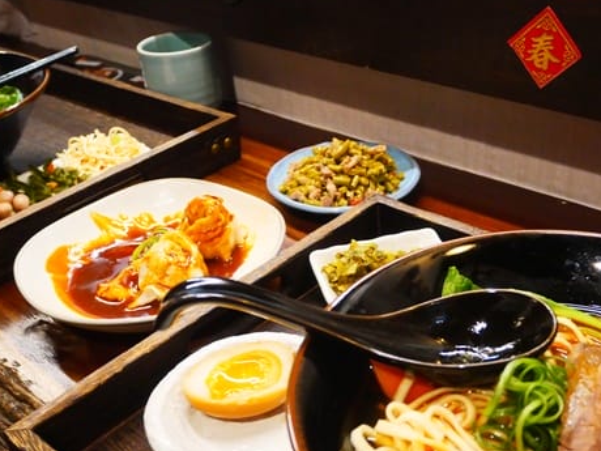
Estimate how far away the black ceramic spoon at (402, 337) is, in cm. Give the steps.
Opposite edges: (154, 324), (552, 339)
True size parallel to the image plane: about 16.8 cm
Size in pixels = sqrt((552 - 154)^2 + (339 - 324)^2) = 398 px
Focal length: about 750 px
Distance = focal length * true size / size in pixels = 750 * 16.8 / 398 = 31.7 cm
